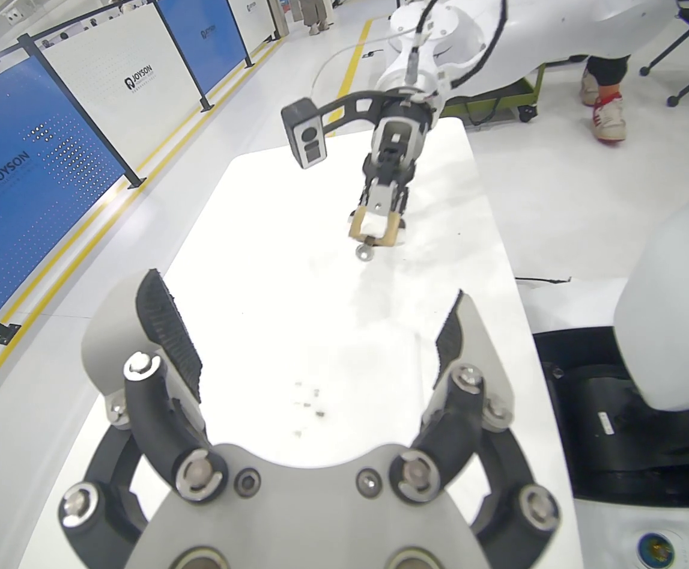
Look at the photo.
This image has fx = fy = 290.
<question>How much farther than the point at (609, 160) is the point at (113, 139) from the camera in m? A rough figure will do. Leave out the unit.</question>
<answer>0.6</answer>
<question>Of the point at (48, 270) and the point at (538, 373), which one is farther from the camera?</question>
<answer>point at (48, 270)</answer>
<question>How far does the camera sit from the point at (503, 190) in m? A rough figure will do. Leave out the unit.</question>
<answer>1.4</answer>
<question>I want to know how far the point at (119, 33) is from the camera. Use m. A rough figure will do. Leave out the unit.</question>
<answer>1.9</answer>
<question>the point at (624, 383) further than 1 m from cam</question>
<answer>no</answer>
